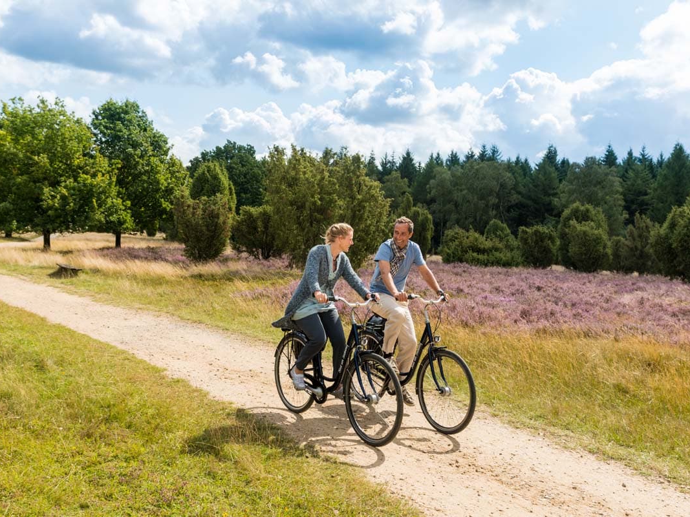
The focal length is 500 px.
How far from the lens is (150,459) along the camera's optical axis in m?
4.66

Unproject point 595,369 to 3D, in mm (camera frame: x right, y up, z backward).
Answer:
(4176, -1847, -8342)

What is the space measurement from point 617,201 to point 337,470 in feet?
234

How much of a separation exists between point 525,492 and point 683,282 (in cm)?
2355

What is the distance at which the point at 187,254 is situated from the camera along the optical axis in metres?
26.4

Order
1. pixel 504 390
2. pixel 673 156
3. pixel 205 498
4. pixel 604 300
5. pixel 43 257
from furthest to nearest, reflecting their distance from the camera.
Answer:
1. pixel 673 156
2. pixel 43 257
3. pixel 604 300
4. pixel 504 390
5. pixel 205 498

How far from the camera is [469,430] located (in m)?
6.09

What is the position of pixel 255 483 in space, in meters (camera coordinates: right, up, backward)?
(-0.78, -1.95, -4.31)

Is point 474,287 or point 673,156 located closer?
point 474,287

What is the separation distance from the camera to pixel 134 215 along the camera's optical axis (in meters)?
33.1

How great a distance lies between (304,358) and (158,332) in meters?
6.58

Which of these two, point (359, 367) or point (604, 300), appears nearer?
point (359, 367)

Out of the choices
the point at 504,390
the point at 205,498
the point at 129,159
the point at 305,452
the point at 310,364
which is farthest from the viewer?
the point at 129,159

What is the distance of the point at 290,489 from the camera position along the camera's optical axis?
13.9 feet

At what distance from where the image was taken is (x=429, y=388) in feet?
19.3

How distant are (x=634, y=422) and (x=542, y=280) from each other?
57.6 feet

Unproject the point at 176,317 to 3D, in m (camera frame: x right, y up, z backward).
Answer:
(-4.50, -1.58, -13.20)

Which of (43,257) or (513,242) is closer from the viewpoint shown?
(43,257)

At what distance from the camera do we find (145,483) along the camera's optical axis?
4.25 m

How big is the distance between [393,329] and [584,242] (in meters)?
28.6

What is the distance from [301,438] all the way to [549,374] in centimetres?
474

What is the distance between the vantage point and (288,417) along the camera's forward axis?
618cm

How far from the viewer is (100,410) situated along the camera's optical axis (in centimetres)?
562
